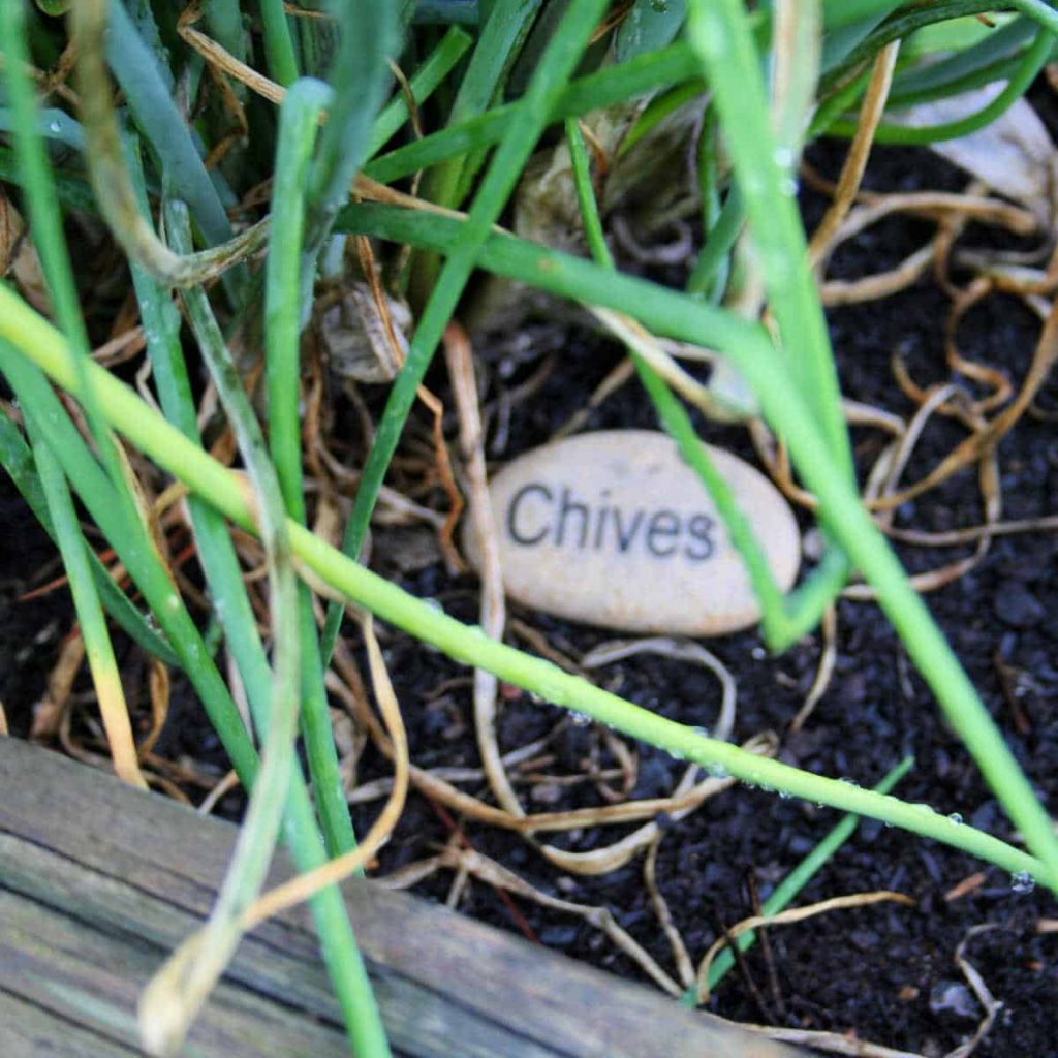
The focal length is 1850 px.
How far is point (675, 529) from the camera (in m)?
0.352
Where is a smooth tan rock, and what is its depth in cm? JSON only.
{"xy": [631, 534], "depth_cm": 35.2}
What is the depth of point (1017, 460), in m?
0.368
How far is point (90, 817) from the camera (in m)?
0.251
